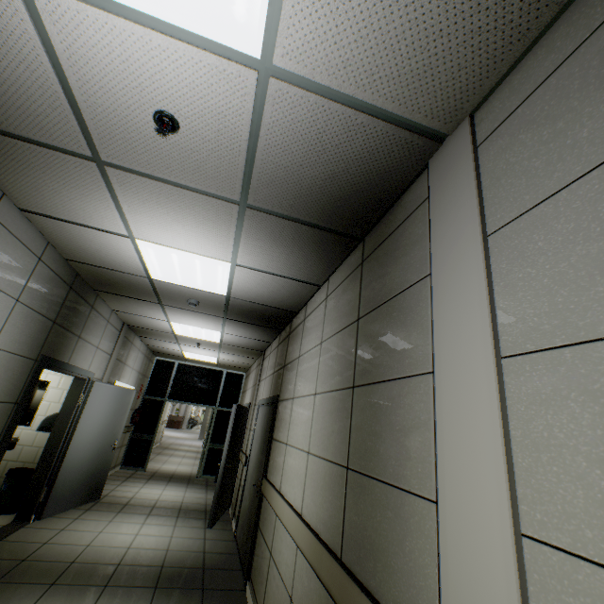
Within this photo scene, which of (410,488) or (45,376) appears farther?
(45,376)

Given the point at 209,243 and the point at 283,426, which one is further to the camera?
the point at 283,426

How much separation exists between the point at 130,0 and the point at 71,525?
6.26 metres

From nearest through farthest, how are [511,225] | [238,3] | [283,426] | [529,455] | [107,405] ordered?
[529,455] < [511,225] < [238,3] < [283,426] < [107,405]

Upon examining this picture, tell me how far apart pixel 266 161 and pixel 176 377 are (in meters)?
9.58

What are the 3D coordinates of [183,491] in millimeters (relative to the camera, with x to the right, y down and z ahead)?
(-2879, 4599, 7340)

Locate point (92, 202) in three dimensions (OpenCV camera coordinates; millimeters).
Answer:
(-1749, -833, 2527)

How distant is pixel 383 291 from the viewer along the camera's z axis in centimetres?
194

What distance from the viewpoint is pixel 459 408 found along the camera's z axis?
3.58 ft

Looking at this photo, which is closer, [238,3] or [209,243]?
[238,3]

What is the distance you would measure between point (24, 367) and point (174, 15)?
12.8 ft

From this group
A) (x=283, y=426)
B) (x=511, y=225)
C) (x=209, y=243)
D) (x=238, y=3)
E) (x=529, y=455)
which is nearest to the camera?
(x=529, y=455)

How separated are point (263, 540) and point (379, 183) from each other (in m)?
3.76

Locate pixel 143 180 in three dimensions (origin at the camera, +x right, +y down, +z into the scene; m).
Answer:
(-1.15, -0.88, 2.19)

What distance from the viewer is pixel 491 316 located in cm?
106

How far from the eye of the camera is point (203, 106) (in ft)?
5.24

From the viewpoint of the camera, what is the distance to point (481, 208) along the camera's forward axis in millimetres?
1244

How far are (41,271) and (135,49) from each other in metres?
2.99

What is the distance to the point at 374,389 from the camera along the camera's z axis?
1.77 meters

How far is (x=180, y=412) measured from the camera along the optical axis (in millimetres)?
32562

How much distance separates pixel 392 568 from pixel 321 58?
221 cm

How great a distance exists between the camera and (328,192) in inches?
80.7

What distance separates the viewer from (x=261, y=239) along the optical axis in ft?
8.80
